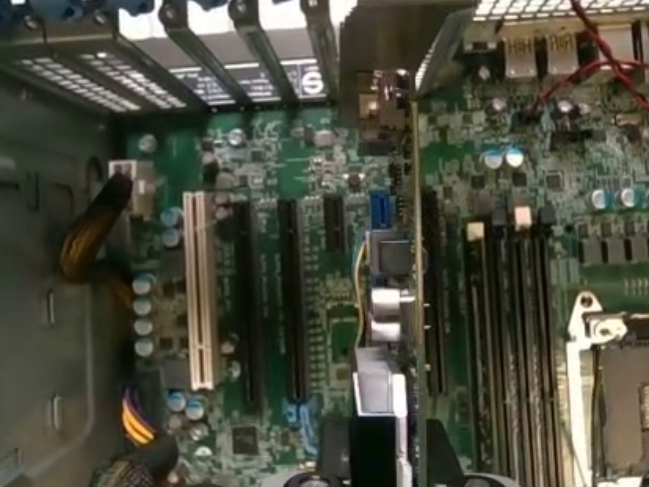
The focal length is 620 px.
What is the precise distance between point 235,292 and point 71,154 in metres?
0.09

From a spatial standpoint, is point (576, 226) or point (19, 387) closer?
point (19, 387)

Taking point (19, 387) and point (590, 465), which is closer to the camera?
point (19, 387)

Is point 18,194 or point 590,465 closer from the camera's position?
point 18,194

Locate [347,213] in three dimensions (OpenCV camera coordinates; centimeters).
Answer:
(1.0, -1.4, 28.0)

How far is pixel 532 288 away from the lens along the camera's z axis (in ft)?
0.89

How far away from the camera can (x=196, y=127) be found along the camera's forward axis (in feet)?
0.93

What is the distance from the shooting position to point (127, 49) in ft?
0.61

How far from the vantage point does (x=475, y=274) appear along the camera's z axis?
273 mm

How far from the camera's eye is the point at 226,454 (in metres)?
0.28

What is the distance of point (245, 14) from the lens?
17.3cm

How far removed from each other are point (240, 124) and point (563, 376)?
7.24 inches

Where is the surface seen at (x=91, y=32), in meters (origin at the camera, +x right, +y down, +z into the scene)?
(-0.067, -0.061, 0.174)

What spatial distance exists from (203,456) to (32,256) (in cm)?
12.3

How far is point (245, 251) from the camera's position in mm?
280

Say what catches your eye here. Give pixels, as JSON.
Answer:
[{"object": "gpu", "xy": [414, 274]}]

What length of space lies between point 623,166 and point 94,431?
0.26 metres

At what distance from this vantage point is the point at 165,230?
281 mm
